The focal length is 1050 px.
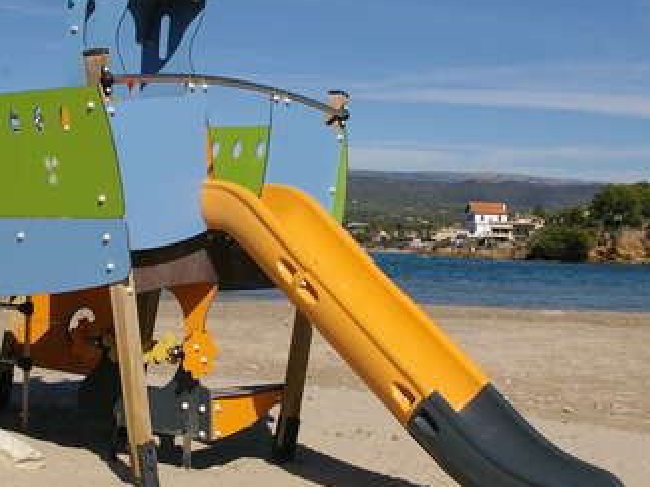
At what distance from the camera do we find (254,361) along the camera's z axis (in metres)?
16.3

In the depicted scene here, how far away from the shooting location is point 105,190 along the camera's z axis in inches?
285

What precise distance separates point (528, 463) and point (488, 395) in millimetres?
536

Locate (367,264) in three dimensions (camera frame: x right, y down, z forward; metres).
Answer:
(0.28, 0.14, 7.12)

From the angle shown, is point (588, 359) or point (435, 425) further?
point (588, 359)

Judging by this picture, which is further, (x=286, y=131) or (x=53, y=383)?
(x=53, y=383)

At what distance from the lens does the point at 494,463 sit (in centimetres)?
636

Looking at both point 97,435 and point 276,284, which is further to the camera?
point 97,435

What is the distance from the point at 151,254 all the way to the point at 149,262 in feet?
0.20

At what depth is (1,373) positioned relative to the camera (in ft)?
34.0

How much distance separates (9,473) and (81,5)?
376 centimetres

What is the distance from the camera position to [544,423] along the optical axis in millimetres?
11442

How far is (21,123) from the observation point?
24.9ft

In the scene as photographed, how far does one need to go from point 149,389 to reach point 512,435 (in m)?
3.11

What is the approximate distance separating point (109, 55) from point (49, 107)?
71cm

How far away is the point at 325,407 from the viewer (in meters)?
11.7

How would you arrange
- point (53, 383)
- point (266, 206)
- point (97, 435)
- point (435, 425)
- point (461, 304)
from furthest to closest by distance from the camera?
1. point (461, 304)
2. point (53, 383)
3. point (97, 435)
4. point (266, 206)
5. point (435, 425)

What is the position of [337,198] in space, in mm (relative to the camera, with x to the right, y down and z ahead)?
(98, -384, 9037)

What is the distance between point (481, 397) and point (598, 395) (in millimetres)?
7708

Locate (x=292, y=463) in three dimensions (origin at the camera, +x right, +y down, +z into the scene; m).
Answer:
(-0.27, 1.87, 8.86)

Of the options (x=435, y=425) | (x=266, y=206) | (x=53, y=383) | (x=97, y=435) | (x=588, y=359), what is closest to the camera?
(x=435, y=425)

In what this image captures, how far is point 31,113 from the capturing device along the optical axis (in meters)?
7.51

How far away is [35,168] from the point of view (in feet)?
24.9
